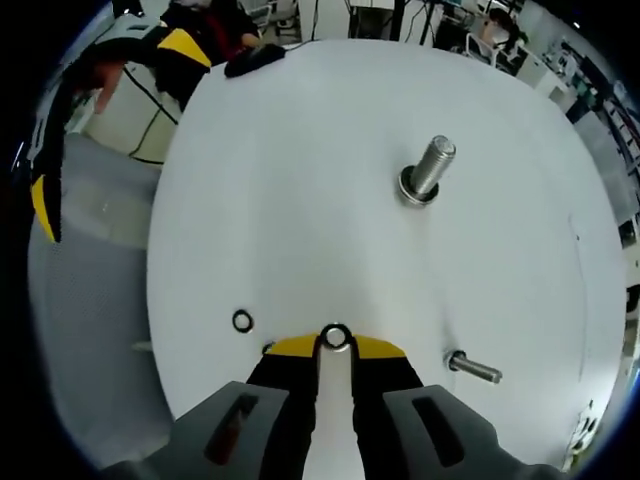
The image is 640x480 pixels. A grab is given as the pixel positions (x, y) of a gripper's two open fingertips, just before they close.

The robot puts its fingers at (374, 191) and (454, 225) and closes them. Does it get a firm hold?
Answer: No

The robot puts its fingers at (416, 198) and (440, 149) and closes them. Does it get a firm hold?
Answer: Yes

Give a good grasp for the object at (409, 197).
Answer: [[397, 147], [457, 200]]

